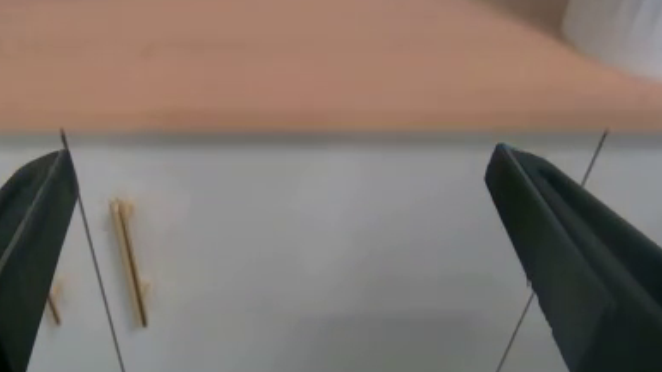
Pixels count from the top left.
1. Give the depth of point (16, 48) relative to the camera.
42.9 centimeters
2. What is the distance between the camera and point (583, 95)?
42.3 centimeters
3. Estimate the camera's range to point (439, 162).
41.7 centimeters
